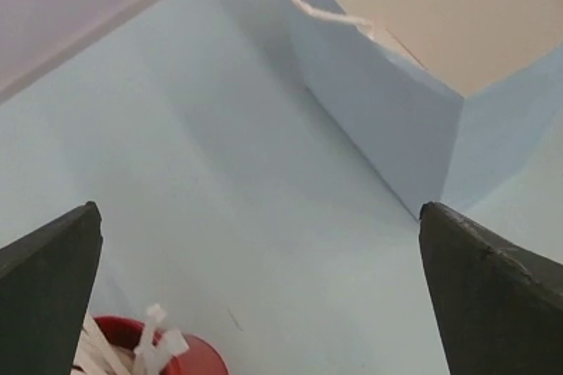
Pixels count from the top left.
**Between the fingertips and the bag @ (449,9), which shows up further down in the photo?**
the fingertips

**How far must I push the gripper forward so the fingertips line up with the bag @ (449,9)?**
30.1 cm

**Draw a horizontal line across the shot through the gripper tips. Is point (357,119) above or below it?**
above

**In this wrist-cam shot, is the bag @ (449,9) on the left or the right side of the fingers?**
right

